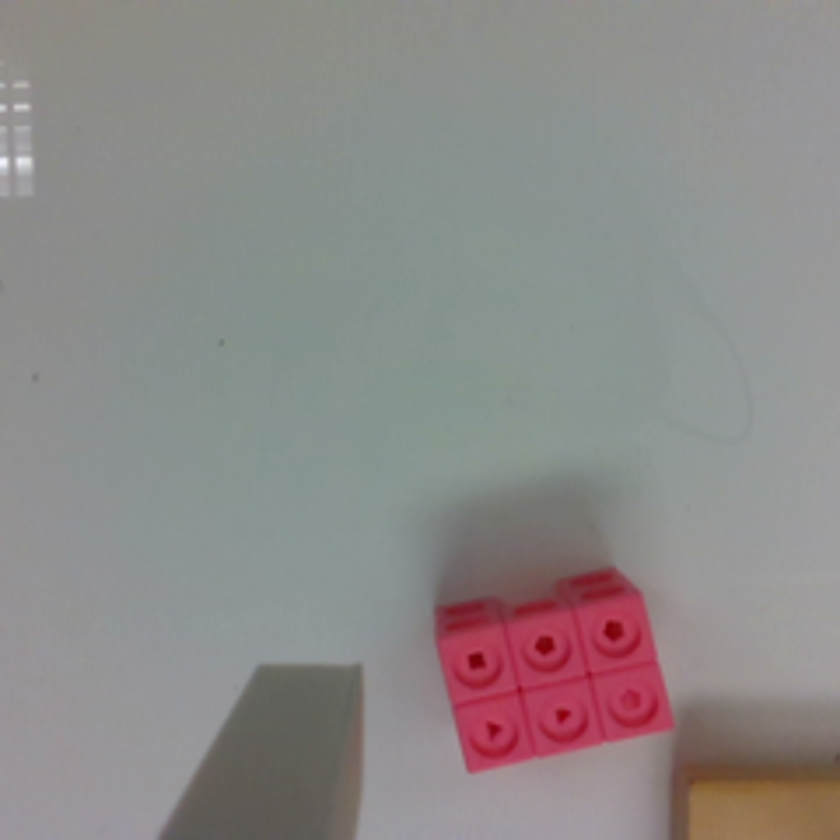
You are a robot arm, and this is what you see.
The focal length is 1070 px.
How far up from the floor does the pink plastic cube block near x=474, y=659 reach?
The pink plastic cube block near x=474, y=659 rises 0.038m from the floor.
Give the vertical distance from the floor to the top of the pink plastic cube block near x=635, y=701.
Measured up from the floor, the highest point of the pink plastic cube block near x=635, y=701 is at 0.038m.
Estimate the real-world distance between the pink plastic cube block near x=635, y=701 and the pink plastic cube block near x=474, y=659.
A straight line from the pink plastic cube block near x=635, y=701 to the pink plastic cube block near x=474, y=659 would be 0.046m long.
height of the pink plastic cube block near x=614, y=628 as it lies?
The pink plastic cube block near x=614, y=628 stands 0.038m high.
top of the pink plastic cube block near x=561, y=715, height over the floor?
The top of the pink plastic cube block near x=561, y=715 is 0.038m above the floor.
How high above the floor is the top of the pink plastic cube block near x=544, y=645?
Measured up from the floor, the highest point of the pink plastic cube block near x=544, y=645 is at 0.038m.
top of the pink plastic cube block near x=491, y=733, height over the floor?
The top of the pink plastic cube block near x=491, y=733 is 0.038m above the floor.
